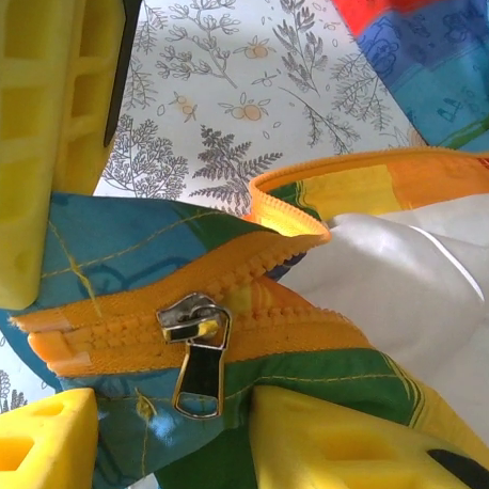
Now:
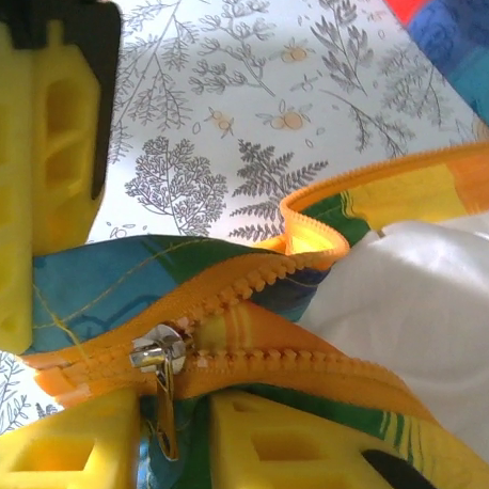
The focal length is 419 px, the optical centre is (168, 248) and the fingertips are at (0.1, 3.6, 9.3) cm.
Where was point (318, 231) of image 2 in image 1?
[290, 213]
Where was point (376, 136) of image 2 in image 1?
[326, 134]
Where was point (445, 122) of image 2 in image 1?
[385, 127]
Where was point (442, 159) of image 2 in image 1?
[384, 160]
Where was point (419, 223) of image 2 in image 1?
[363, 215]
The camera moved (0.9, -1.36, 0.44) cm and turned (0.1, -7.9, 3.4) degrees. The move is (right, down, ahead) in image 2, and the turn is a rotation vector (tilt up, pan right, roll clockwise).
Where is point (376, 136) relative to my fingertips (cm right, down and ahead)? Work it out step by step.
Match in image 1: (326, 134)
Lens distortion: small
Corrected for the turn = (326, 134) rotated by (-0.1, 7.9, -3.4) degrees = (388, 116)
Shift in y = 116 - 136 = -20 px
Pixels from centre = 116 - 248 = -132 px
Depth = (focal length * move down - pixels from centre * move ahead) / shift = (419 * (-1.36) - (-132) * 0.44) / (-20) = (-569.84 - (-58.08)) / (-20) = -511.76 / (-20) = 25.6 cm
Right of the camera = (x - centre x) * depth / focal length = (376 - 168) * 25.6 / 419 = 12.7 cm
Down from the camera = (y - centre y) * depth / focal length = (136 - 248) * 25.6 / 419 = -6.8 cm
From the fingertips = (right, down, depth) - fingertips = (12.7, -6.8, 25.6) - (0.1, 3.6, 9.3) = (12.6, -10.4, 16.3) cm
Would closing now pinch that exact spot? no
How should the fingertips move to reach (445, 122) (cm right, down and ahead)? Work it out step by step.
Match in image 1: (385, 127)
Lens distortion: small
Corrected for the turn = (385, 127) rotated by (-0.1, 7.9, -3.4) degrees = (456, 102)
Shift in y = 102 - 122 = -20 px
Pixels from centre = 102 - 248 = -146 px
Depth = (focal length * move down - pixels from centre * move ahead) / shift = (419 * (-1.36) - (-146) * 0.44) / (-20) = (-569.84 - (-64.24)) / (-20) = -505.6 / (-20) = 25.3 cm
Right of the camera ~ 17.0 cm
Down from the camera ~ -7.7 cm
From the fingertips = (right, down, depth) - fingertips = (17.0, -7.7, 25.3) - (0.1, 3.6, 9.3) = (16.9, -11.3, 16.0) cm
Would closing now pinch that exact spot? no
